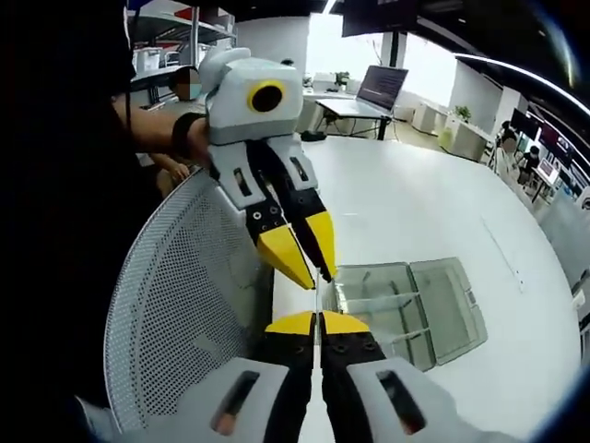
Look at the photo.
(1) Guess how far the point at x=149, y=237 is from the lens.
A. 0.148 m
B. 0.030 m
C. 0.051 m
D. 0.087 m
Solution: A
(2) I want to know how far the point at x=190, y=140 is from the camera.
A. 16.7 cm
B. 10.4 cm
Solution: A
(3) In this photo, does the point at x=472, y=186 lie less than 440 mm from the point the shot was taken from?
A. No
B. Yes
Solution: A
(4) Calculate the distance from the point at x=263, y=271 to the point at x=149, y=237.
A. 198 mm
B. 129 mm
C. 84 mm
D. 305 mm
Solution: A
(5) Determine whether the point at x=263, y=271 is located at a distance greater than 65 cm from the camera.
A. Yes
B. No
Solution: B
